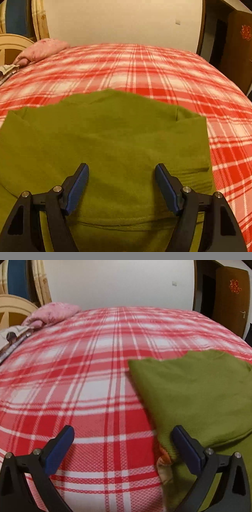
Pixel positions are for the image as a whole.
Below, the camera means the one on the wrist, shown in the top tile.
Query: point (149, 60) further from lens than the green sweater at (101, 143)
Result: Yes
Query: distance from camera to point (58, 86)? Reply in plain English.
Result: From the viewpoint of this photo, point (58, 86) is 30.2 cm away.
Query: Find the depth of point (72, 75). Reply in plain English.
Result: The photo places point (72, 75) at a depth of 35.4 cm.
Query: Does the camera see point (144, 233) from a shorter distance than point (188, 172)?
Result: Yes
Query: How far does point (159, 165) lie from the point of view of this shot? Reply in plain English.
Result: Point (159, 165) appears at a camera distance of 10.9 cm.
